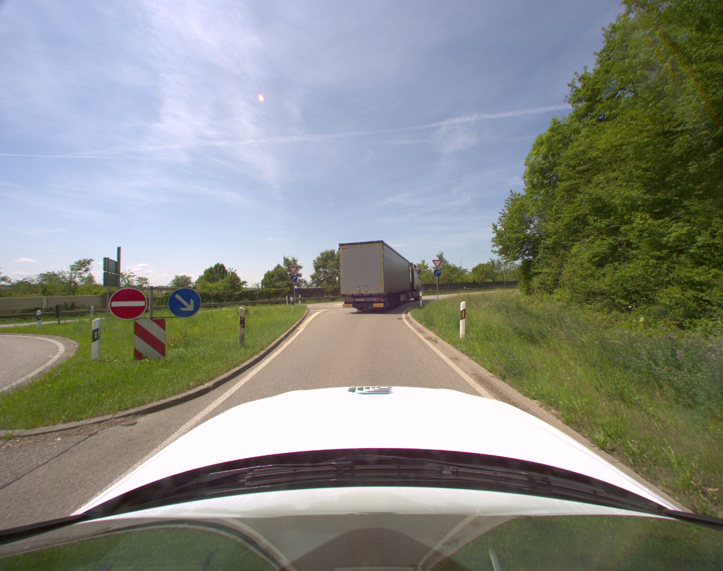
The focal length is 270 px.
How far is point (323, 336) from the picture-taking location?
331 inches

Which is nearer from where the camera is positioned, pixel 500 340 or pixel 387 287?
pixel 500 340

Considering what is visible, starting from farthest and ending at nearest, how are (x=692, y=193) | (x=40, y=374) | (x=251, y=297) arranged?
(x=251, y=297)
(x=692, y=193)
(x=40, y=374)

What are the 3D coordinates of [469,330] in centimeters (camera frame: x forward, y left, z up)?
(822, -314, -139)

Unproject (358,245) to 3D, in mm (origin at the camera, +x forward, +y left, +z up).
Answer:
(14910, 448, 2103)

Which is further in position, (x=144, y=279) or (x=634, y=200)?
(x=144, y=279)

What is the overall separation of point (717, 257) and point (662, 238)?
1215 millimetres

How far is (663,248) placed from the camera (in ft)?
26.9

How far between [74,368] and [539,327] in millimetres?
10592

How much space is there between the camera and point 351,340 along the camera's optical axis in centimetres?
762

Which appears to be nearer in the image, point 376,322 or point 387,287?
point 376,322

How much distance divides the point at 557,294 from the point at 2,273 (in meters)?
53.1

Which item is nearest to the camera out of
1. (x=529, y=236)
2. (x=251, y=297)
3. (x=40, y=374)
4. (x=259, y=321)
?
(x=40, y=374)

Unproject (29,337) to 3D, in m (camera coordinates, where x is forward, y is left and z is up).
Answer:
(11.91, 14.86, -2.32)

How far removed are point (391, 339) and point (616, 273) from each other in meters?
8.40

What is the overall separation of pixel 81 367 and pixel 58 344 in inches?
272

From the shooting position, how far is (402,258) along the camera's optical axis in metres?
22.4

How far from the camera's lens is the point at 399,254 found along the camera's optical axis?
67.7 feet

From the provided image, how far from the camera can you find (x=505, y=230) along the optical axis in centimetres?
2460

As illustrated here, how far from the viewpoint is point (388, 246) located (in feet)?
53.2

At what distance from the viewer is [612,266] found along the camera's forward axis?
10.3m

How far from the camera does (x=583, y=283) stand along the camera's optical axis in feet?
39.9

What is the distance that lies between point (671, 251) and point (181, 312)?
13.1 meters
